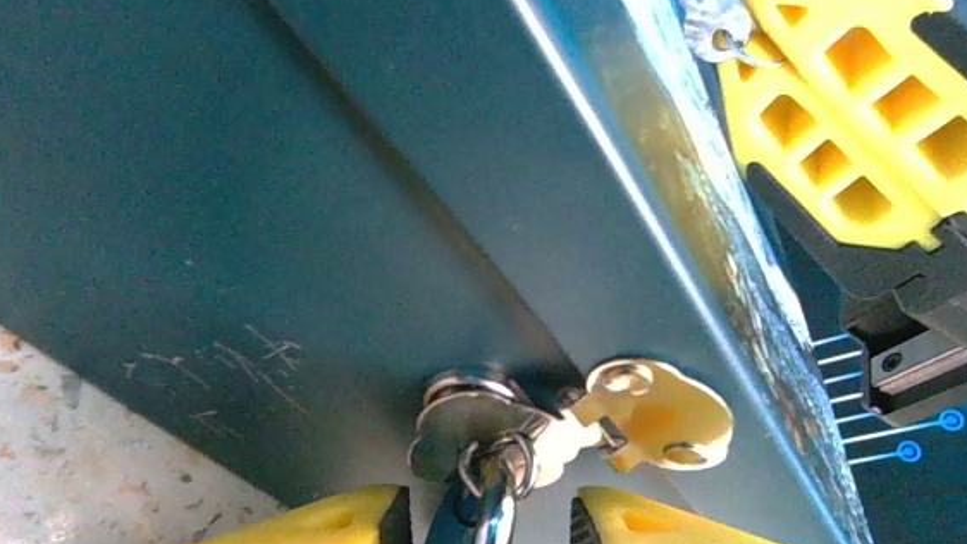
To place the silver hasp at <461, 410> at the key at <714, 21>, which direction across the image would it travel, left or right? right
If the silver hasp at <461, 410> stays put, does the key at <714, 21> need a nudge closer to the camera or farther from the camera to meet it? closer
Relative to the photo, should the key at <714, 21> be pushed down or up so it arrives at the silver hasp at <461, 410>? down
